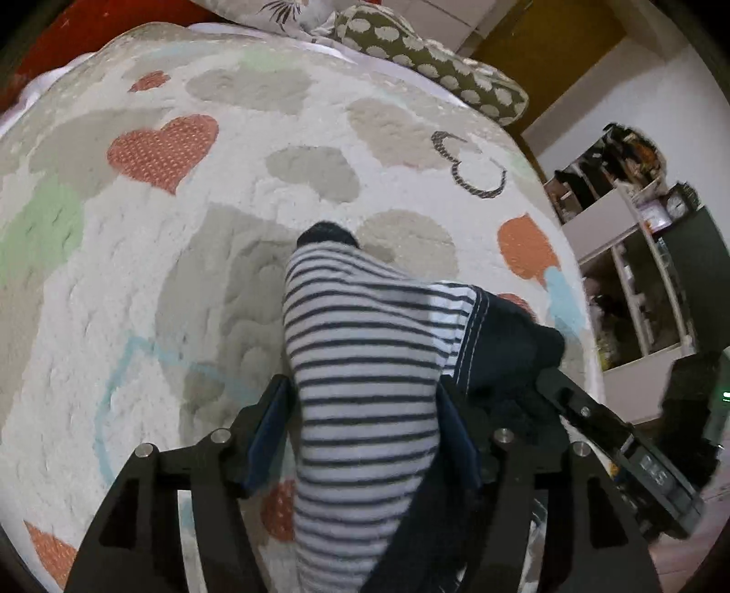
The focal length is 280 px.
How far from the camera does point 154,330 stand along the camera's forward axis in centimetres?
10.6

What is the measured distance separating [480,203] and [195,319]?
26.9cm

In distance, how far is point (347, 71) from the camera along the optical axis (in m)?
0.280

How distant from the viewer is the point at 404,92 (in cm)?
30.9

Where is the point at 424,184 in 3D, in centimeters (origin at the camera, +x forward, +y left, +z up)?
(22.9, -5.5, 10.9)

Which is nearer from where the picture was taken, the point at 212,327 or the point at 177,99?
the point at 212,327

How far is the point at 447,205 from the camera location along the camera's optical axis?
231mm

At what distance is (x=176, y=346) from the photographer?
108 mm

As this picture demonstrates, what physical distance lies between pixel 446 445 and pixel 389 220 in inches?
5.98

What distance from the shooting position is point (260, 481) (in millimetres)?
68

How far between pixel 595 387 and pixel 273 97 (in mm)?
483

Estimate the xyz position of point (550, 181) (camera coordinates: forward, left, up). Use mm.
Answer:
(1651, -1459, 965)

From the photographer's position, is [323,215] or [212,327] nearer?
[212,327]

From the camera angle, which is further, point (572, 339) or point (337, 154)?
point (572, 339)

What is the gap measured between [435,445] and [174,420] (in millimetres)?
110

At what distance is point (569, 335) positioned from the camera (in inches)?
9.68

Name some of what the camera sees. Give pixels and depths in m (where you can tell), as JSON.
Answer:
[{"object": "spotted pillow", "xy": [424, 58]}, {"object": "wooden door", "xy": [547, 49]}, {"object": "pants", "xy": [365, 364], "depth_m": 0.096}, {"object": "dark cabinet", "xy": [648, 273]}, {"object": "heart-patterned bedspread", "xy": [160, 273], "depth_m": 0.116}]

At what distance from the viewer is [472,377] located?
0.116m
